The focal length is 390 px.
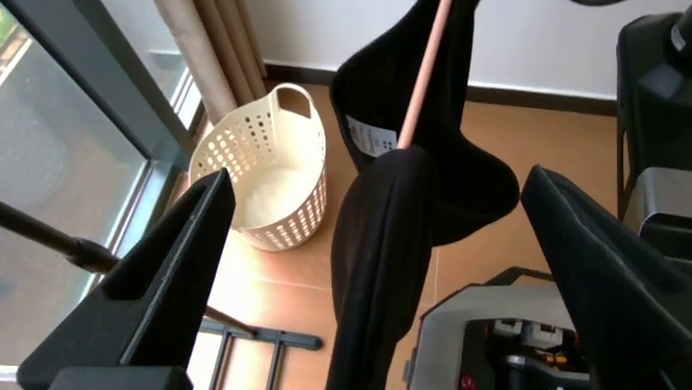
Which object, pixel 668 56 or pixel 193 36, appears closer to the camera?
pixel 668 56

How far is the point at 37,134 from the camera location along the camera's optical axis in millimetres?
1015

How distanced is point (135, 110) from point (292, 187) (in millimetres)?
563

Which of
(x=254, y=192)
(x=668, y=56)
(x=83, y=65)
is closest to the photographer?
(x=668, y=56)

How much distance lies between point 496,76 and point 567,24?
30.3 centimetres

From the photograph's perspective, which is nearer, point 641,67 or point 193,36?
point 641,67

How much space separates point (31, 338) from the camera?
3.506ft

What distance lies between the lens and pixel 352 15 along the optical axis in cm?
141.7

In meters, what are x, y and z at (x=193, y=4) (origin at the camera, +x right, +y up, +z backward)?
(-0.409, 0.512, -1.054)

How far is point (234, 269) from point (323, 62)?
912 millimetres

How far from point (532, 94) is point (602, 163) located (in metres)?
0.370

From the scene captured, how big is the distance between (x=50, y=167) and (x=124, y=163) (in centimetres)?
28.8

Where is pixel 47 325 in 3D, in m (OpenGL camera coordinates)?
(-0.842, -0.369, -1.105)

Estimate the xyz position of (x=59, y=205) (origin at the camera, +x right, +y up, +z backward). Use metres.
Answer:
(-0.806, -0.031, -1.105)

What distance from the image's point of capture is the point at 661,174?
0.376 m

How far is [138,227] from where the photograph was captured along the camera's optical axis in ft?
4.438

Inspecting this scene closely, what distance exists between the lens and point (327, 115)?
1.618 m

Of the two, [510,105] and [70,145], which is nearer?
[70,145]

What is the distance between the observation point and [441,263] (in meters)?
1.260

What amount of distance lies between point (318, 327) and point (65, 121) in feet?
3.084

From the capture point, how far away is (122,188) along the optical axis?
1.351m

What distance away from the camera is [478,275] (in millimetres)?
1225

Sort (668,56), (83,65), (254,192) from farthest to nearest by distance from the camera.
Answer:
(254,192)
(83,65)
(668,56)
